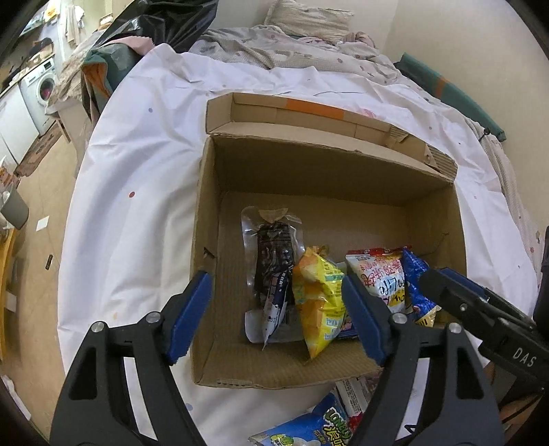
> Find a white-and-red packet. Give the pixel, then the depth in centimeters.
(381, 274), 20 cm
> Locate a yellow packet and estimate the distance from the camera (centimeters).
(318, 294), 17 cm
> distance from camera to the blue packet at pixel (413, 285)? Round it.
Around 19 cm.
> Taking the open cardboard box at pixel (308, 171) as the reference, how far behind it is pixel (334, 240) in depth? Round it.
Around 5 cm.
